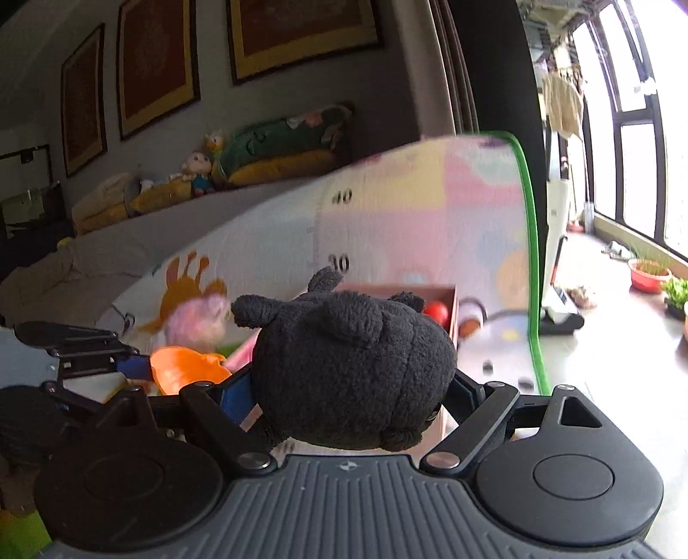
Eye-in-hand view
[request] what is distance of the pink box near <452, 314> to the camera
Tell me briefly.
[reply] 12.2 inches.
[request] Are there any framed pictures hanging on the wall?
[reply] Yes, there are framed pictures on the wall.
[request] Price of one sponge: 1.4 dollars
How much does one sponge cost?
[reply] 1.4 dollars
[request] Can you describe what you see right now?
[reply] A dark grey plush toy is held between the black jaws of my gripper in a living room, with a pastel play mat, a box and other toys behind it, a sofa to the left and bright windows to the right.
